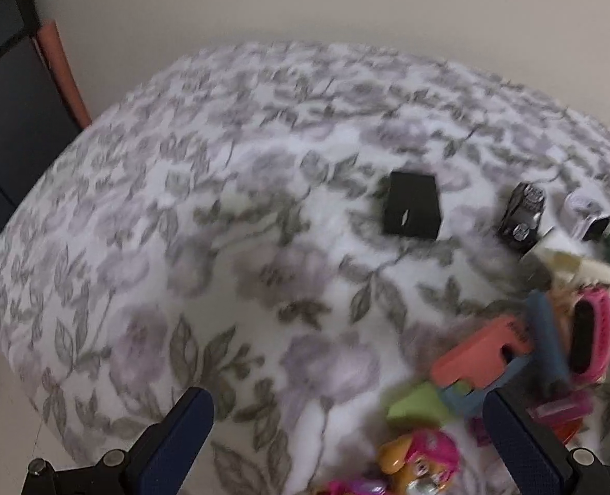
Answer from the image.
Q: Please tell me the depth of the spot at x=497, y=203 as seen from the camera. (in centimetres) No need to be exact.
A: Approx. 24 centimetres.
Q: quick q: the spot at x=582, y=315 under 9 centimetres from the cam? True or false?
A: False.
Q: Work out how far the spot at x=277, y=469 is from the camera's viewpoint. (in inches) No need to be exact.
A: Approx. 6 inches.
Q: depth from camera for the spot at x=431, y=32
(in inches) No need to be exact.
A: Approx. 17 inches.
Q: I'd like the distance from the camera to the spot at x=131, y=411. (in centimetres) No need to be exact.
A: Approx. 18 centimetres.
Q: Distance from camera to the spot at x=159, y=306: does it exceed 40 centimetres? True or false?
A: False.
